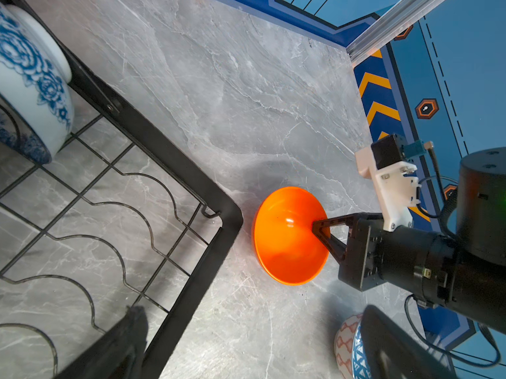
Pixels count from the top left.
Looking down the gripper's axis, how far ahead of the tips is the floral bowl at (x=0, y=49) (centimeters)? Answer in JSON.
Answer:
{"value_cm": 7.3}
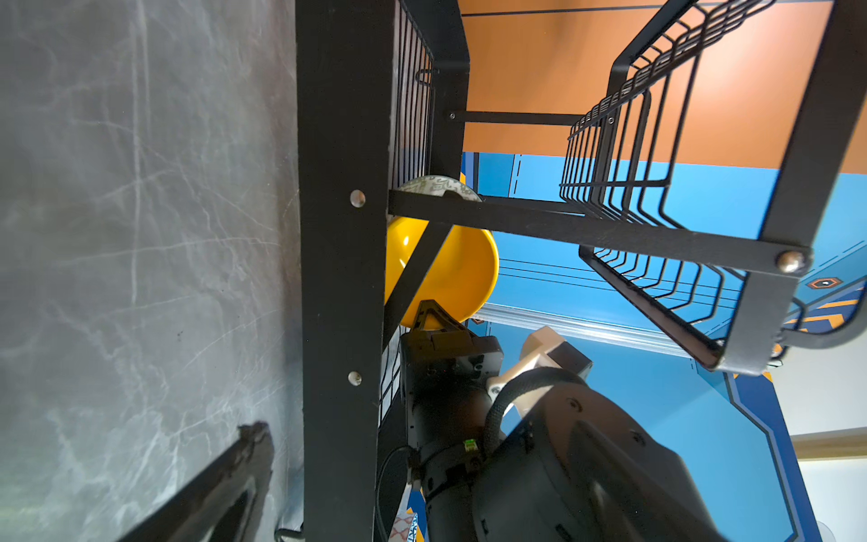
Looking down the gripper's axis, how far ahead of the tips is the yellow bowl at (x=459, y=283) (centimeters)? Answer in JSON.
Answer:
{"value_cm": 18.8}
